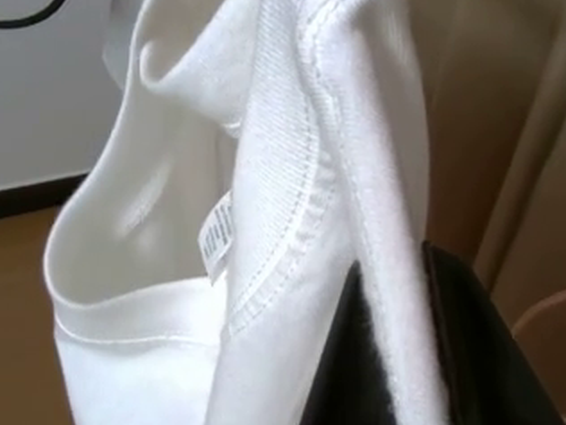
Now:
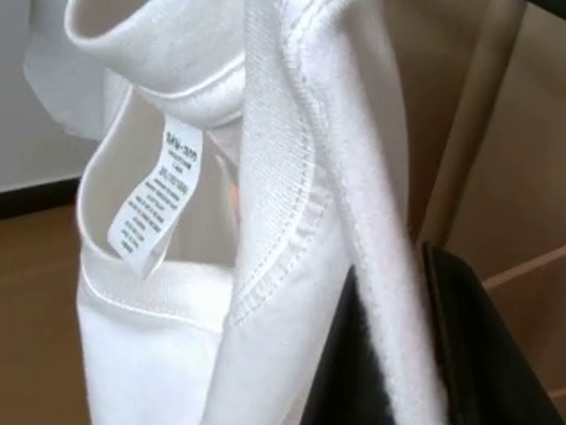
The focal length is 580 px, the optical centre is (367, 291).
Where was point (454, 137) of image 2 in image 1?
[530, 130]
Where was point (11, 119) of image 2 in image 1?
[74, 107]
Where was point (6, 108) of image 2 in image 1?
[70, 97]
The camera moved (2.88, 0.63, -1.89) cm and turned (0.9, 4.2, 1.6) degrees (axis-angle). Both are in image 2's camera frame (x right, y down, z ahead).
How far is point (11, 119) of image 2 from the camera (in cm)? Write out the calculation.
Match in image 1: (74, 107)
Lens distortion: too large to triangulate
Depth ≈ 153.7 cm
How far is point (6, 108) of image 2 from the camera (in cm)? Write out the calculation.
Match in image 1: (70, 97)
Lens distortion: too large to triangulate
Depth ≈ 150.9 cm
